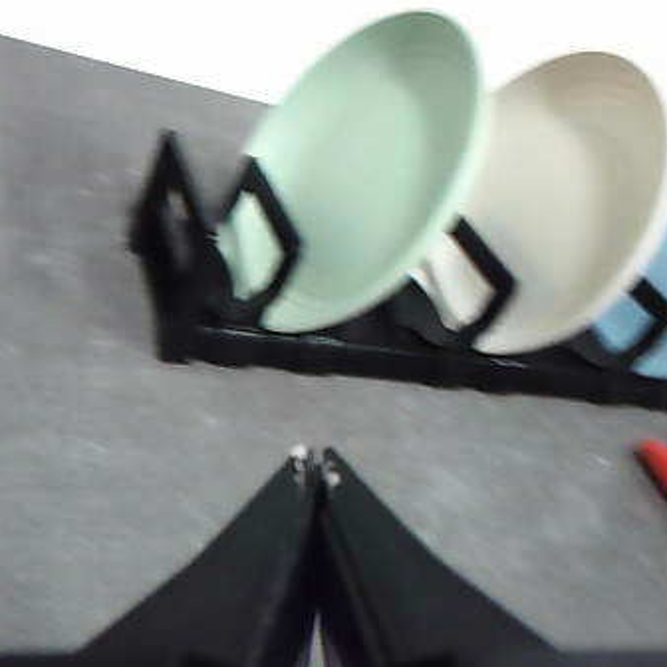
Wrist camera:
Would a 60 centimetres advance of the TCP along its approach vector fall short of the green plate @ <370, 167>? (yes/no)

No.

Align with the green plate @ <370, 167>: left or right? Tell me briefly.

right

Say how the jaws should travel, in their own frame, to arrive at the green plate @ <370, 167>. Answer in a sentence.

It's 3.3 centimetres right, 4.4 centimetres down and 41.7 centimetres forward.

